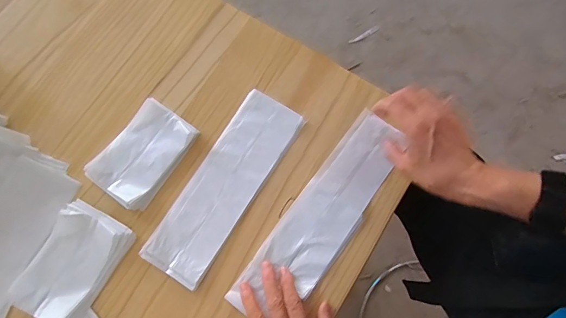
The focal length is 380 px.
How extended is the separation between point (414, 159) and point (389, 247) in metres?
0.59

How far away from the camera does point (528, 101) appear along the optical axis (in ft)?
3.30

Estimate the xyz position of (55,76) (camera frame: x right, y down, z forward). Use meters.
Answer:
(-0.320, -0.116, 0.540)

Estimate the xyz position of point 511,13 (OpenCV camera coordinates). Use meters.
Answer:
(0.706, -0.449, 1.189)

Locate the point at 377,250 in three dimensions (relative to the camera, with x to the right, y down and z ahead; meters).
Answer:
(0.232, 0.225, 0.941)

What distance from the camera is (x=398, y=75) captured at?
42.38 inches

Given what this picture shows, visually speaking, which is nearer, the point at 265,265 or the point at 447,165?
the point at 447,165

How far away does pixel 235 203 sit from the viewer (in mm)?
490

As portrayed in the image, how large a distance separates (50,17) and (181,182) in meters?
0.31

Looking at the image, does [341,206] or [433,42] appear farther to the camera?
[433,42]

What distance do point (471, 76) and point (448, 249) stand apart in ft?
2.22

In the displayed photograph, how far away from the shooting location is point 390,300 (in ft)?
3.00

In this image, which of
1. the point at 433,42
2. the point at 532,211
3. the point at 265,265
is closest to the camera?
the point at 532,211

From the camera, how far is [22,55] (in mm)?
539

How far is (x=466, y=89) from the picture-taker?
1031mm

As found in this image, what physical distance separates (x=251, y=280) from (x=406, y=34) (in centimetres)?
86.4

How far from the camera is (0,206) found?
17.96 inches

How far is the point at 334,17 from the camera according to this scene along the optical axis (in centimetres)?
110.6

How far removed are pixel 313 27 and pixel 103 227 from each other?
88.2 cm

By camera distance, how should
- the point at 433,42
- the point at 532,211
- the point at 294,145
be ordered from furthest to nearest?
the point at 433,42 → the point at 294,145 → the point at 532,211

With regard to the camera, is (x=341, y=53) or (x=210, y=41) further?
(x=341, y=53)

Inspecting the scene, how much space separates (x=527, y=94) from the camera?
1010 mm

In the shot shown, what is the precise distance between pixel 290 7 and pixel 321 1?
0.330 ft
